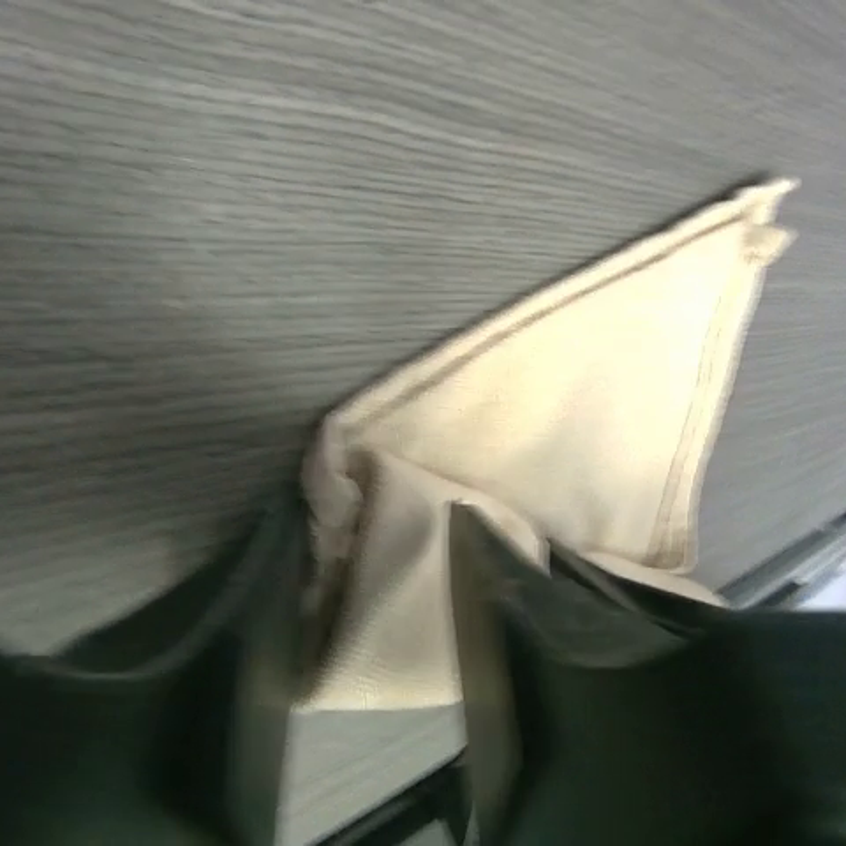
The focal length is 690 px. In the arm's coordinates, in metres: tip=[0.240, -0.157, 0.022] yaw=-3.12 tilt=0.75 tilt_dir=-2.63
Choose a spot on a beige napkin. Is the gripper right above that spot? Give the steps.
Beige napkin: pixel (566, 415)
Where the gripper would land: (373, 511)
Error right in the picture ≈ 0.084 m
Error up in the picture ≈ -0.013 m, ignoring height (the point only appears above the landing spot because of the viewpoint)
Picture right, in the arm's axes = (cos(yaw), sin(yaw)) = (cos(-3.12), sin(-3.12)) = (-1.000, -0.022)
Picture up, in the arm's axes = (-sin(yaw), cos(yaw)) = (0.022, -1.000)
Move = error right * picture right + error up * picture up = 0.084 * (-1.000, -0.022) + (-0.013) * (0.022, -1.000) = (-0.084, 0.011) m
Target = tip + move = (0.240, -0.157) + (-0.084, 0.011) = (0.156, -0.146) m
Length of the move = sqrt((-0.084)^2 + 0.011^2) = 0.085 m
Lined up (within 0.02 m)? 0.085 >= 0.02, so no
